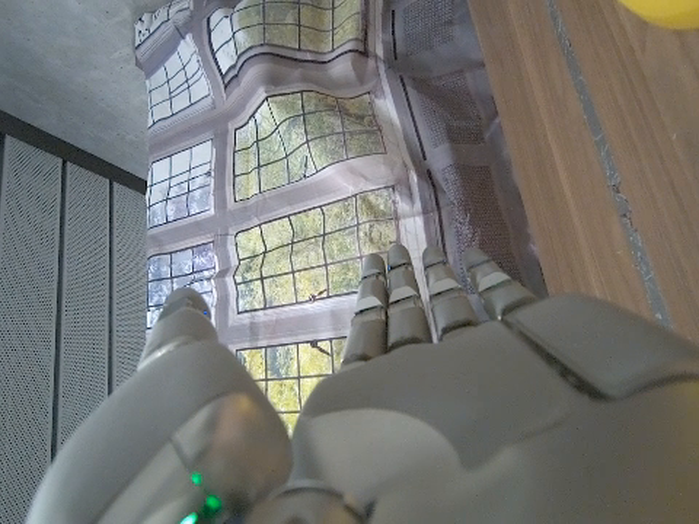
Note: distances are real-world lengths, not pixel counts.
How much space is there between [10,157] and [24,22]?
1.596 feet

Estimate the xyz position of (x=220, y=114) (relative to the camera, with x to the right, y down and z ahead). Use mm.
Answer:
(-300, -316, 768)

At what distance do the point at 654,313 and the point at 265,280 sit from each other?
1.807 feet

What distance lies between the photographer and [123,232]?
1552 millimetres

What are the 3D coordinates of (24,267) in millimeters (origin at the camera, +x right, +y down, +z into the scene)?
(-1143, 18, 1156)

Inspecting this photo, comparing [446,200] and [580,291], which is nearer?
[580,291]

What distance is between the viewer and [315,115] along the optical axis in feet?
2.028

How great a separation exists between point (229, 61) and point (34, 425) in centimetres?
125.4

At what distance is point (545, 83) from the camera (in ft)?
1.263

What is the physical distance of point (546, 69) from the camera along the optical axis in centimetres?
37.4

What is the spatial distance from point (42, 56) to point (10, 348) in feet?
2.836

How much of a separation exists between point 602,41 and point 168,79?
37.80 inches

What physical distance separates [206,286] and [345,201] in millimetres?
352

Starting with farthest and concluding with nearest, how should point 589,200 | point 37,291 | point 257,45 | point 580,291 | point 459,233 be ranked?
1. point 37,291
2. point 257,45
3. point 459,233
4. point 580,291
5. point 589,200

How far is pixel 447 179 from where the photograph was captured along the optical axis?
55.3 cm

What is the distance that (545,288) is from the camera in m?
0.518

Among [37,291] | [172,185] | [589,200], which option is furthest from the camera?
[37,291]

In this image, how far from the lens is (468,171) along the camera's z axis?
558 millimetres

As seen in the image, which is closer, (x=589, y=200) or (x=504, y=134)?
(x=589, y=200)

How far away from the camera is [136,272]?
61.94 inches

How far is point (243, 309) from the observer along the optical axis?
2.095 ft

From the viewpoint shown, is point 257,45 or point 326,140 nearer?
point 326,140

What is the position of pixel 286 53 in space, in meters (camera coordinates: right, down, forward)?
(-0.130, -0.395, 0.680)
